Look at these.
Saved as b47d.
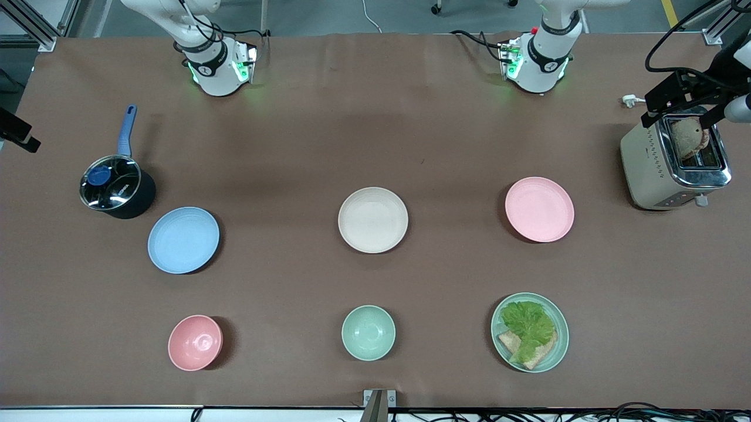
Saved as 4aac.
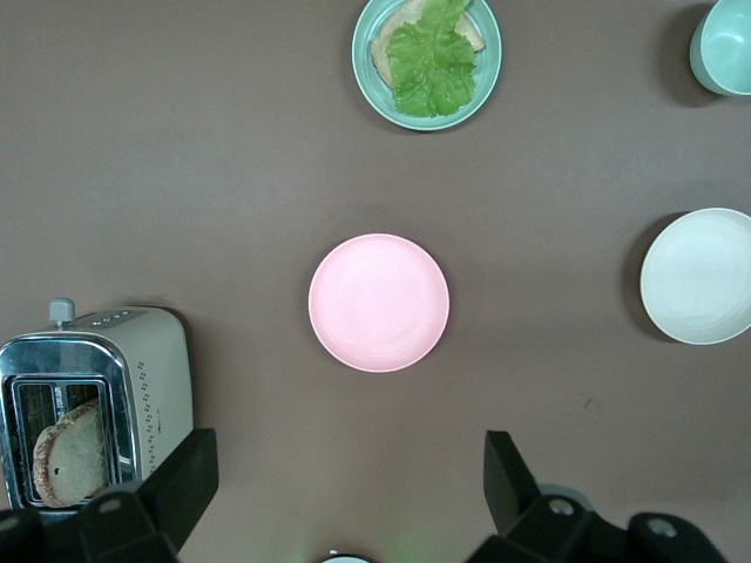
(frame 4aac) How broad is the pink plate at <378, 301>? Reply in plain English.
20.0 cm or so.
